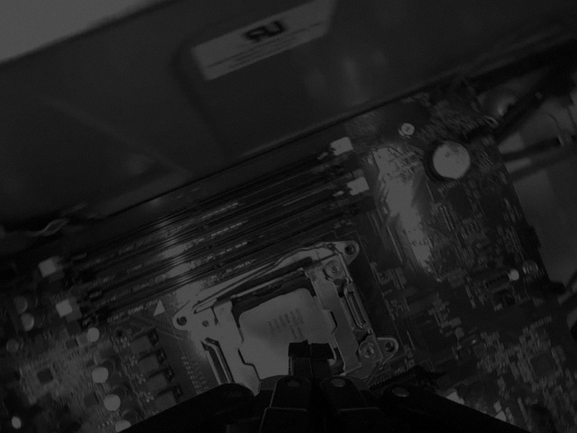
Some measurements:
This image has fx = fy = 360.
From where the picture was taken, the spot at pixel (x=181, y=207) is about 184 mm away.
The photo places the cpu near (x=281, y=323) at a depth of 180 mm.
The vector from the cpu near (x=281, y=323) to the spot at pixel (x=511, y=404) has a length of 137 mm.
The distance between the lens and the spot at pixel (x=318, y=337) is 181 mm.
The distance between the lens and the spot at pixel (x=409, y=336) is 191 mm.
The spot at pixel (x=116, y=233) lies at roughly 182 mm from the camera.
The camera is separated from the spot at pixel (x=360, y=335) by 185 mm.
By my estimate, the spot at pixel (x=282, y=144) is 186 mm from the camera.
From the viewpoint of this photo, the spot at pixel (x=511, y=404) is 195 mm away.
